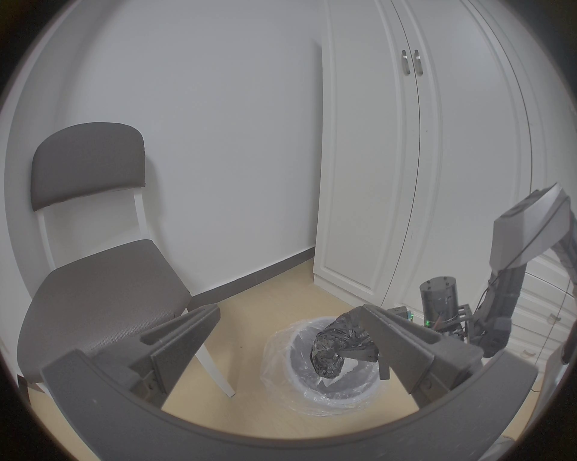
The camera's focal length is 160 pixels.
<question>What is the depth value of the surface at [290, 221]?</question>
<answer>The surface at [290, 221] lies at roughly 92.4 cm from the camera.</answer>
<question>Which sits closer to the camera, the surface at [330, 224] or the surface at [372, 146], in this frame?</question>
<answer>Comparing how far the surface at [330, 224] and the surface at [372, 146] are from the camera, the nearer is the surface at [372, 146].</answer>
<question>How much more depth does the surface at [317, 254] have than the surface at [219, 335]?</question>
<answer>Relative to the surface at [219, 335], the surface at [317, 254] is further back by 26.2 cm.</answer>
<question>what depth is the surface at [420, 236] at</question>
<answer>In this image, the depth of the surface at [420, 236] is roughly 42.4 cm.</answer>
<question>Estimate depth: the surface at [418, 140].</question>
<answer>The camera sees the surface at [418, 140] at a depth of 35.7 cm.</answer>
